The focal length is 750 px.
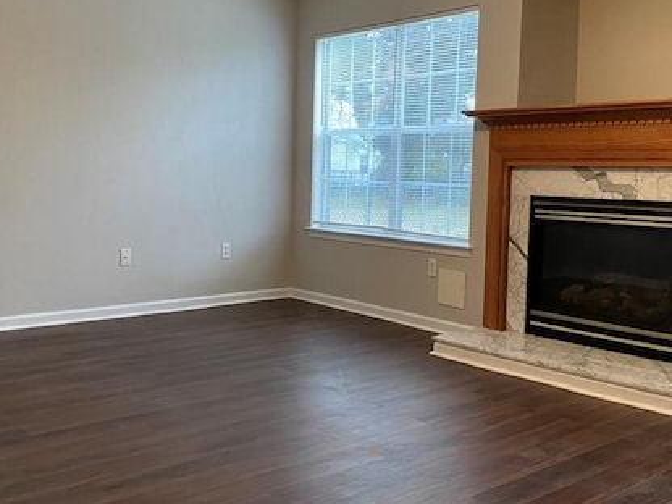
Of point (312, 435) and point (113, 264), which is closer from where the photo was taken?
point (312, 435)

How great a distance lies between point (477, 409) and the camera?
137 inches

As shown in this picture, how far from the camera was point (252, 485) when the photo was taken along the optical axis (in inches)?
103

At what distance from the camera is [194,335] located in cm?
487

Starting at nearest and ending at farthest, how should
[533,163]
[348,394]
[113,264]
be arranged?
[348,394] → [533,163] → [113,264]

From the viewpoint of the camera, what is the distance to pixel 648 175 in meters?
3.99

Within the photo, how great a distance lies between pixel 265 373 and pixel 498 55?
7.91 ft

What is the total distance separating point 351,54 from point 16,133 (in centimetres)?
250

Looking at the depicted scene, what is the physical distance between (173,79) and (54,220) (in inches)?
52.6

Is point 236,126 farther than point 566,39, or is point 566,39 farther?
point 236,126

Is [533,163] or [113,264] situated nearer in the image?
[533,163]

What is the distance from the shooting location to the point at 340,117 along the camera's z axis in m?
5.95

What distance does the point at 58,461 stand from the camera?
2788 mm

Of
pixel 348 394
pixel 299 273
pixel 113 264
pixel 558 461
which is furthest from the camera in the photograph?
pixel 299 273

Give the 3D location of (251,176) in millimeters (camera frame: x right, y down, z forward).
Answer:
(-682, -605, 6044)

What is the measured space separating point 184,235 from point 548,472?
3.61 m

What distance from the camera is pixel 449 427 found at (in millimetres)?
3238

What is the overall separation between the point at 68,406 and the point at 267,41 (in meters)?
3.57

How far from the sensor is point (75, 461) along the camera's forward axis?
9.16 feet

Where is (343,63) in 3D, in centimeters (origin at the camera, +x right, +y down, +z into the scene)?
(6, -148, 588)

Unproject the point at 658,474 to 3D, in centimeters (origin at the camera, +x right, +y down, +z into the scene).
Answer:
(118, 81, 280)

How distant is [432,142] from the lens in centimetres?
521

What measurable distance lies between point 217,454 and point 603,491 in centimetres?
139
